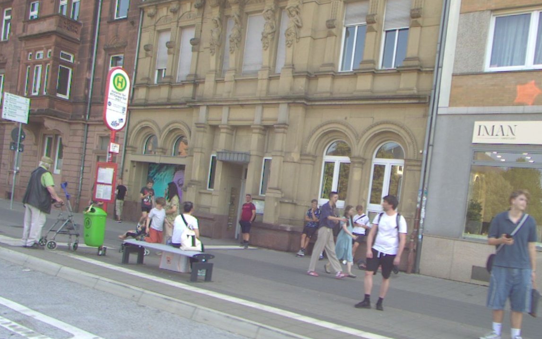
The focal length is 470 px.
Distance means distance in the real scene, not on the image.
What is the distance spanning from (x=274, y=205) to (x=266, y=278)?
6.08 m

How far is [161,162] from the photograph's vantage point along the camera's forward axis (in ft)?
64.7

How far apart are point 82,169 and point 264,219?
1146 cm

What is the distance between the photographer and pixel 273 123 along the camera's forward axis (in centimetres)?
1605

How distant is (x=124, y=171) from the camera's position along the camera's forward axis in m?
21.1

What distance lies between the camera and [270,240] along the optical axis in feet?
50.0

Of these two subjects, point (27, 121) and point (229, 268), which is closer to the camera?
point (229, 268)

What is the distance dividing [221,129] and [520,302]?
13270mm

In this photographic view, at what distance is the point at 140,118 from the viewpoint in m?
20.8

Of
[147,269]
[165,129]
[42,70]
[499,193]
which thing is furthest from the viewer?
[42,70]

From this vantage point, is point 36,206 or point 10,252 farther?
point 36,206

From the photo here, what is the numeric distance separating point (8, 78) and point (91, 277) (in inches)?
1006

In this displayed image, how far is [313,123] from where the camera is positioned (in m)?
15.4

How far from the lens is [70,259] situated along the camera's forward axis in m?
8.35

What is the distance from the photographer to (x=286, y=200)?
15194 millimetres

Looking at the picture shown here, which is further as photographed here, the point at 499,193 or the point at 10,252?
the point at 499,193

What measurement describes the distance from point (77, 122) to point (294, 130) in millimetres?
12245

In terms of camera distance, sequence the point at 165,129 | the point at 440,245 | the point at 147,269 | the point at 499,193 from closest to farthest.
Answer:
1. the point at 147,269
2. the point at 440,245
3. the point at 499,193
4. the point at 165,129

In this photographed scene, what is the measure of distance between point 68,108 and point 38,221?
51.9ft

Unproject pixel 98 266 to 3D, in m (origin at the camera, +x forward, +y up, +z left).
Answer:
(7.96, -1.56, 2.87)

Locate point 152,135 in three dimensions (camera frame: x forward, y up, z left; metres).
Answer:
(21.04, 1.35, 5.07)

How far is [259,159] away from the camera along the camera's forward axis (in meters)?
16.4

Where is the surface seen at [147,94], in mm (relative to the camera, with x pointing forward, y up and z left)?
(20845, 2991, 5166)
